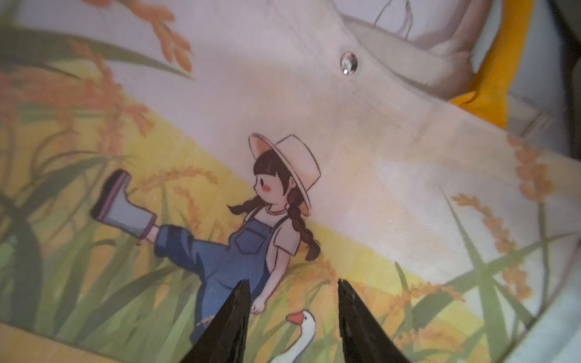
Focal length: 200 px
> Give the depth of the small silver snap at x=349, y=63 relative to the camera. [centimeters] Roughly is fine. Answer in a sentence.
The camera is separated from the small silver snap at x=349, y=63 by 12 cm.
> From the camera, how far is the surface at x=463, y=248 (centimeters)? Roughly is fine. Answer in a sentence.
The estimated depth of the surface at x=463, y=248 from the camera is 12 cm.
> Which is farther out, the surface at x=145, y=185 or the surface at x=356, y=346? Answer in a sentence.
Of the surface at x=145, y=185 and the surface at x=356, y=346, the one sitting further away is the surface at x=145, y=185.
